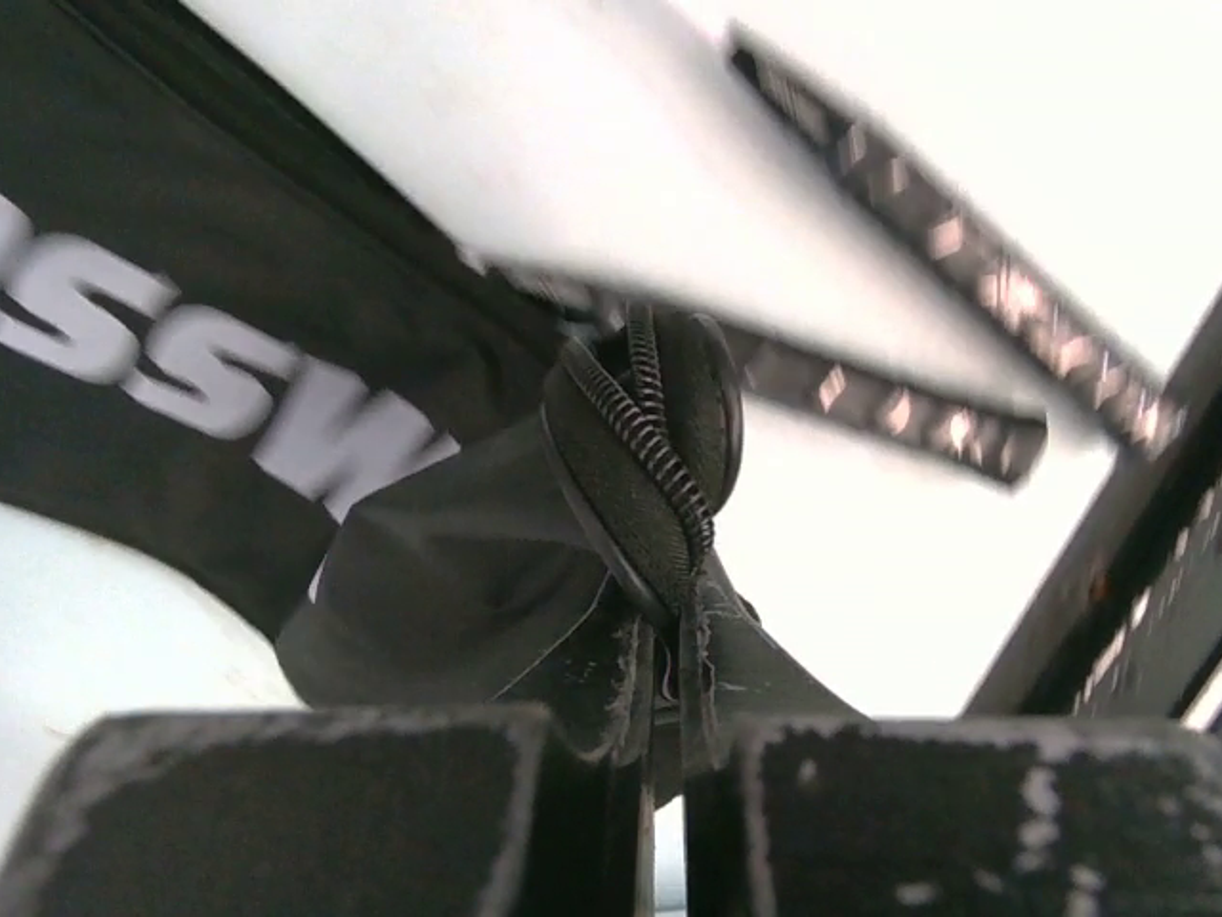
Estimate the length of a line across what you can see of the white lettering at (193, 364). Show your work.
True span: about 4.7 cm
Edges: (149, 342), (274, 404)
Span in the image = sqrt((274 - 149)^2 + (404 - 342)^2) = 140 px
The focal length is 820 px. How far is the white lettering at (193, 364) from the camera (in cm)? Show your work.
Depth = focal length * true span / span in the image = 820 * 4.7 / 140 = 27.5 cm
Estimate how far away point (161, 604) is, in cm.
30.9
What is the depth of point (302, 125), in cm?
26.6
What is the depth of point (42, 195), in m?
0.273
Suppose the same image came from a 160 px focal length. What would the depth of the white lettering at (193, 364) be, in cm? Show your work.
Depth = focal length * true span / span in the image = 160 * 4.7 / 140 = 5.4 cm
